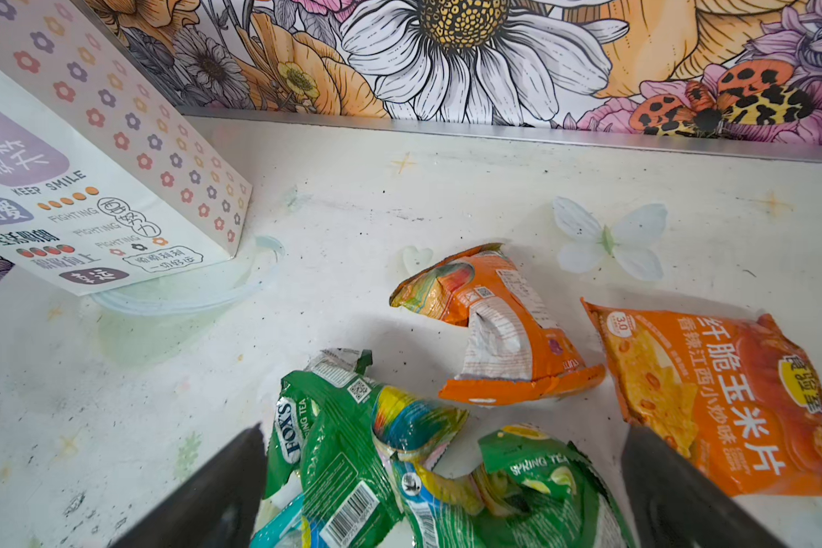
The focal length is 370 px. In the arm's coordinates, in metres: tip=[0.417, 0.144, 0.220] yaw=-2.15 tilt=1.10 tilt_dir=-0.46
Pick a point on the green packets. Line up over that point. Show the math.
Green packets: pixel (361, 453)
Spot straight below the gripper: (503, 489)
Offset right in the picture ≈ -0.088 m
Offset up in the picture ≈ 0.019 m
Picture right, in the arm's axes = (cos(yaw), sin(yaw)) = (cos(-2.15), sin(-2.15)) = (-0.547, -0.837)
Picture up, in the arm's axes = (-sin(yaw), cos(yaw)) = (0.837, -0.547)
Move = offset right * picture right + offset up * picture up = -0.088 * (-0.547, -0.837) + 0.019 * (0.837, -0.547) = (0.064, 0.063) m
Target = tip + move = (0.417, 0.144) + (0.064, 0.063) = (0.481, 0.207) m
Distance to move = sqrt(0.064^2 + 0.063^2) = 0.090 m
Lined up already (within 0.02 m)? 0.090 >= 0.02, so no
